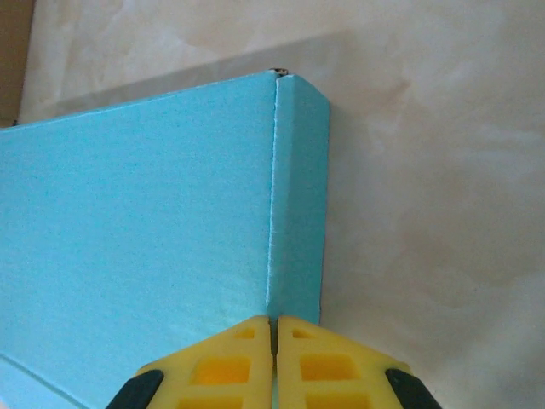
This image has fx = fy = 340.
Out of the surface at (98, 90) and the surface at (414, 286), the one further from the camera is the surface at (98, 90).
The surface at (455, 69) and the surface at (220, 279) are 9.0 cm apart.
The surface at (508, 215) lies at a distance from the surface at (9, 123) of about 30.5 cm.
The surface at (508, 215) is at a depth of 8.6 cm.
